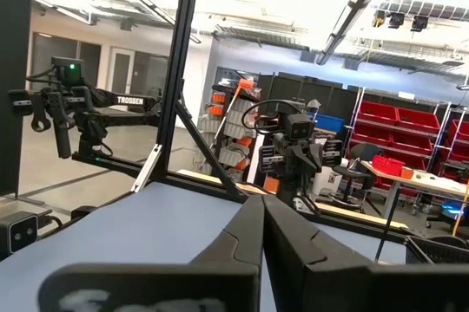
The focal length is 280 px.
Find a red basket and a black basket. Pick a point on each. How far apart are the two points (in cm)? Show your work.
Red basket: at (419, 120), depth ≈ 359.4 cm
Black basket: at (446, 256), depth ≈ 42.1 cm
Offset in the image plane ≈ 218.8 cm
Depth offset = 359.4 - 42.1 = 317.3 cm
Straight-line distance = √(offset in the image plane² + depth offset²) = √(218.8² + 317.3²) = 385.4 cm
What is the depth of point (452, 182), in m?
2.429
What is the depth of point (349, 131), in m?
3.724
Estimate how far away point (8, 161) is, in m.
1.990
